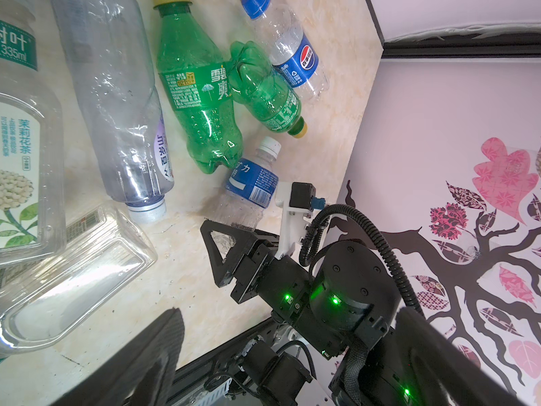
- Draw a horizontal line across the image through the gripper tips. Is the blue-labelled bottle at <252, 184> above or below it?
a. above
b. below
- a
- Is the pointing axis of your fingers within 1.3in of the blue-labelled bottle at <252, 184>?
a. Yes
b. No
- b
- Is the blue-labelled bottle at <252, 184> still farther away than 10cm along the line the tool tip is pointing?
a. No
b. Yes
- b
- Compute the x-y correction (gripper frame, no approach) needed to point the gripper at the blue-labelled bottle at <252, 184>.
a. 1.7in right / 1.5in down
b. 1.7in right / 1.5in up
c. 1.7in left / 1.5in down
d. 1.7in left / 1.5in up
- c
